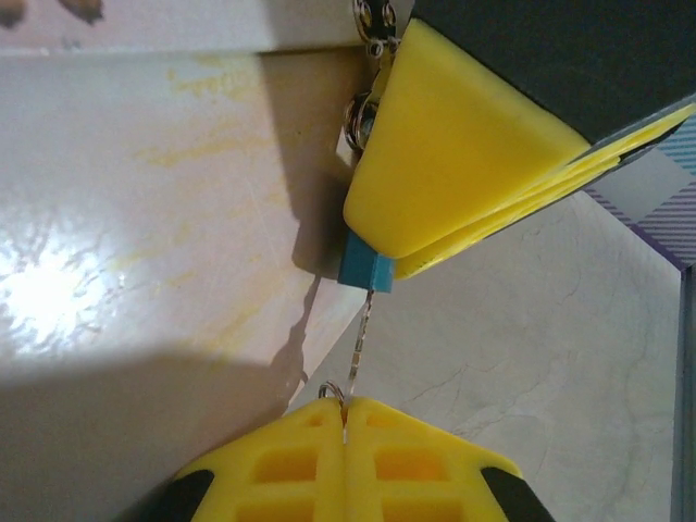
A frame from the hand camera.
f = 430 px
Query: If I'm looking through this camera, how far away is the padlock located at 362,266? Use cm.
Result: 8.6 centimetres
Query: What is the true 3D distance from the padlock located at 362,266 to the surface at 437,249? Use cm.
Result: 1.7 centimetres
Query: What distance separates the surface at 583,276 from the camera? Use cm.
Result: 41.5 centimetres
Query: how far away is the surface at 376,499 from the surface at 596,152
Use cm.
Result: 6.4 centimetres
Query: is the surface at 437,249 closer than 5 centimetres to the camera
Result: nope
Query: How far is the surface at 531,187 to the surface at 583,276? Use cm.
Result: 40.3 centimetres
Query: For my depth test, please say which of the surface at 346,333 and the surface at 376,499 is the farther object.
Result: the surface at 346,333
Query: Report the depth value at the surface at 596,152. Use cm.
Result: 7.0 centimetres
